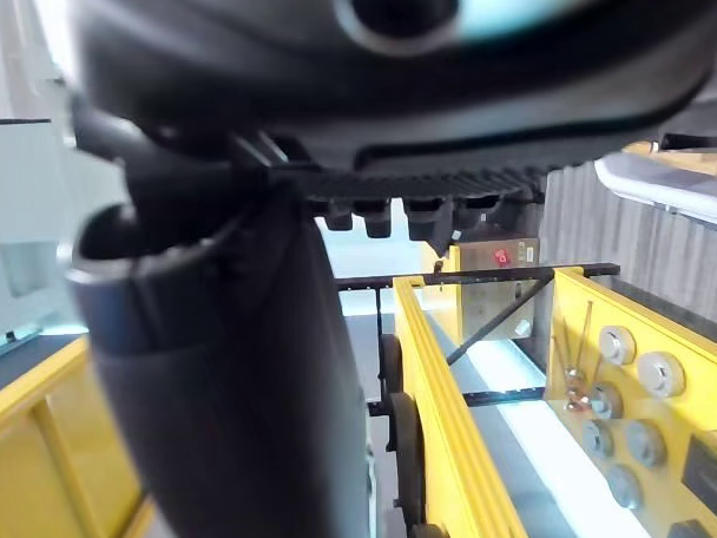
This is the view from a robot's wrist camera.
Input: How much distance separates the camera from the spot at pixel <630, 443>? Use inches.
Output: The camera sees the spot at pixel <630, 443> at a depth of 33.9 in.
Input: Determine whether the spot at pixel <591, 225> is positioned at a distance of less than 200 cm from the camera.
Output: Yep.
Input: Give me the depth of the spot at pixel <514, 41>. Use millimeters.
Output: The spot at pixel <514, 41> sits 44 mm from the camera.
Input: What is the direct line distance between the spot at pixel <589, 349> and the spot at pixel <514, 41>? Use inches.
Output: A string stretched from the spot at pixel <589, 349> to the spot at pixel <514, 41> would measure 47.9 in.
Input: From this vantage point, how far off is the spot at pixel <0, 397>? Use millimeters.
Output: The depth of the spot at pixel <0, 397> is 497 mm.
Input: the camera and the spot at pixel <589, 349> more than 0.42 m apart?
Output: Yep.
